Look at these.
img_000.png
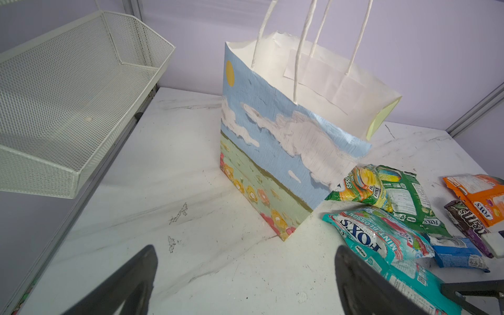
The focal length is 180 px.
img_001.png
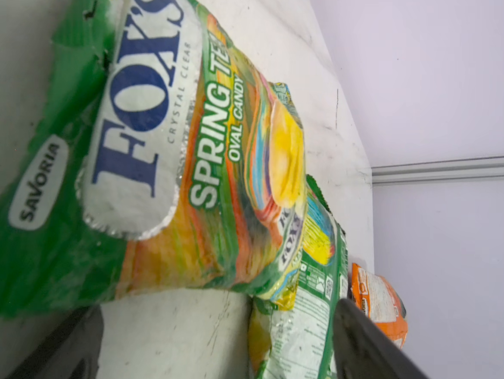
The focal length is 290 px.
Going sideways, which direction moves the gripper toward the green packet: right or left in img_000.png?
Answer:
right
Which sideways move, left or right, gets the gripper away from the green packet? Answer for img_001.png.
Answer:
right
